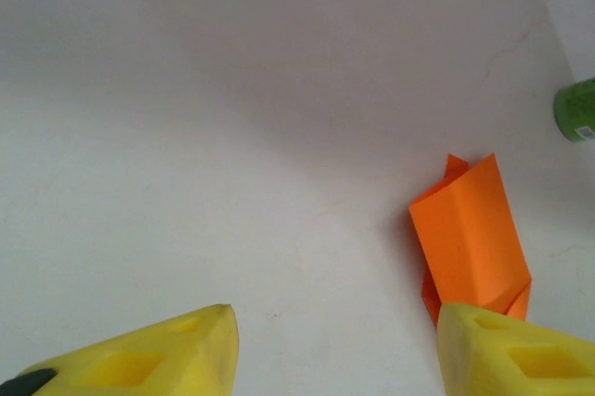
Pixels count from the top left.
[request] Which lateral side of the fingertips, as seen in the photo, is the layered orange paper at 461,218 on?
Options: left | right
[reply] right
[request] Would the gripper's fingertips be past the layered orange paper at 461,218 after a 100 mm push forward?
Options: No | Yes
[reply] No
